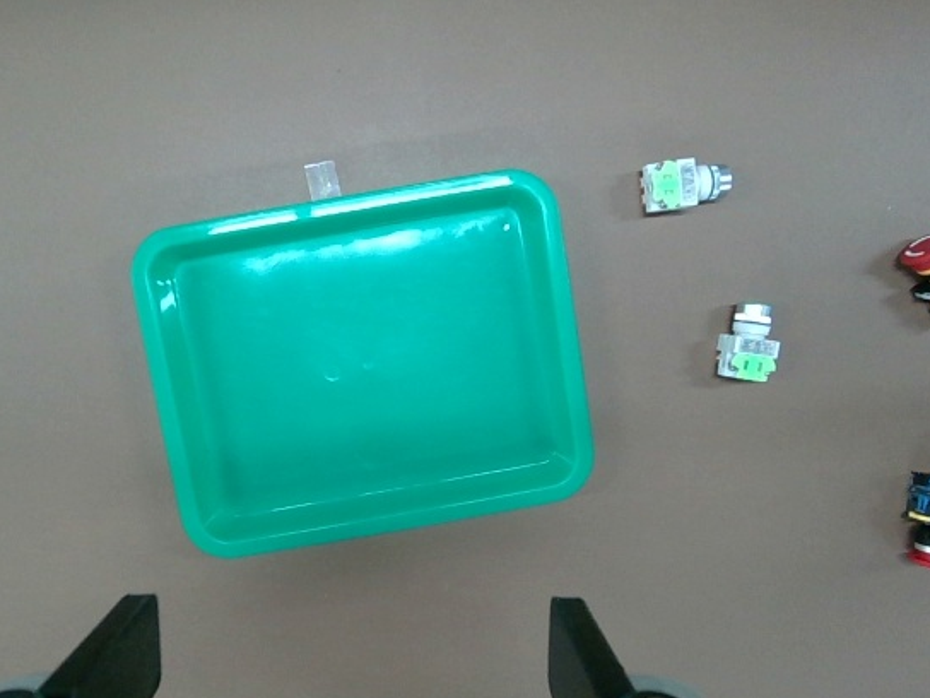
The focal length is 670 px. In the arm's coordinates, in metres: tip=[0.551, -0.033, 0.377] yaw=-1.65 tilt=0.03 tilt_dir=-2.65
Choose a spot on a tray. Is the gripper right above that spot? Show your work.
Tray: at (364, 354)
Going straight down, the gripper lands at: (378, 383)
Gap right in the image ≈ -0.010 m
Gap up in the image ≈ 0.024 m
Image right, in the arm's axes = (cos(yaw), sin(yaw)) = (cos(-1.65), sin(-1.65)) = (-0.079, -0.997)
Image up, in the arm's axes = (-sin(yaw), cos(yaw)) = (0.997, -0.079)
Move = gap right * image right + gap up * image up = -0.010 * (-0.079, -0.997) + 0.024 * (0.997, -0.079) = (0.025, 0.008) m
Goal = tip + move = (0.551, -0.033) + (0.025, 0.008) = (0.576, -0.025) m
Length of the move = sqrt(0.025^2 + 0.008^2) = 0.026 m
Lined up (within 0.02 m)? 0.026 >= 0.02, so no
